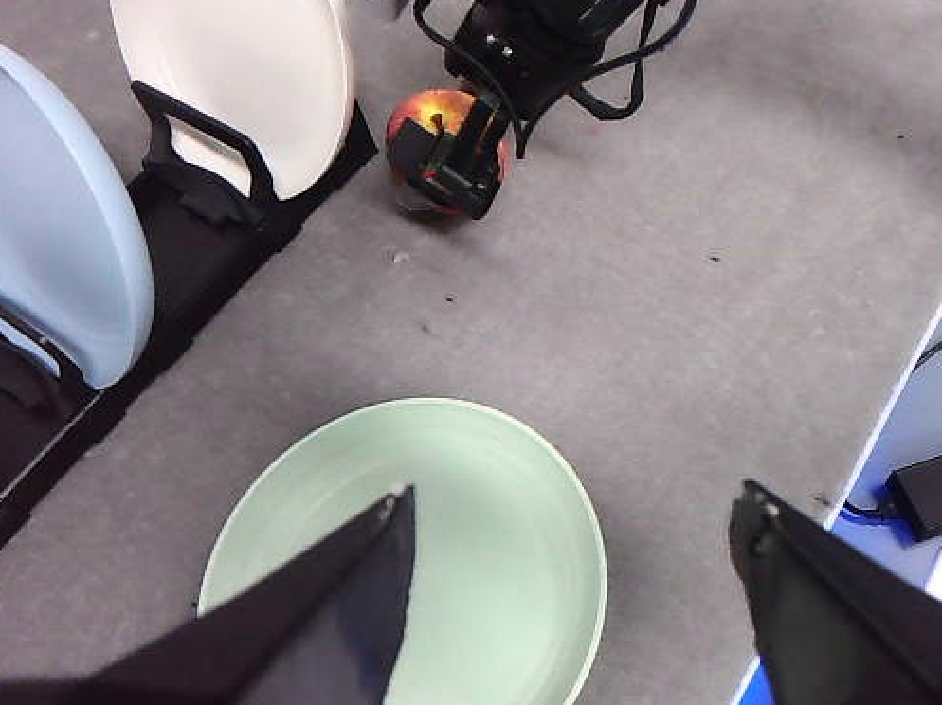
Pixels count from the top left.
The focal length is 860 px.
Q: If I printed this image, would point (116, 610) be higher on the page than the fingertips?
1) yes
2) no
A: 2
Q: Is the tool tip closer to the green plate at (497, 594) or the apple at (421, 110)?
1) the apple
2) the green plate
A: 2
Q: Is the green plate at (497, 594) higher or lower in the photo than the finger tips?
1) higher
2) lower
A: 2
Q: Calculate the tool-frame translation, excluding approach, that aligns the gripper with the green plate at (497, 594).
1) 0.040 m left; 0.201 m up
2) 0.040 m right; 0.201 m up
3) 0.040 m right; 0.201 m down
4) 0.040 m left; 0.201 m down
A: 4
